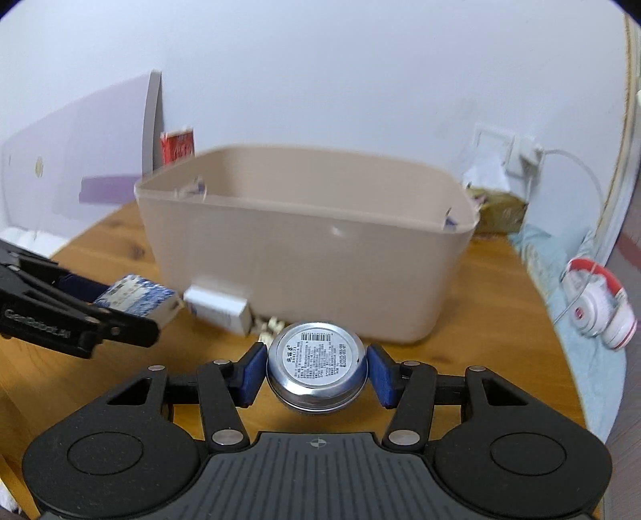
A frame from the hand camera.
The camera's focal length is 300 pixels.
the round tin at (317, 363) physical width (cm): 4.4
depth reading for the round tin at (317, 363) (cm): 12.8
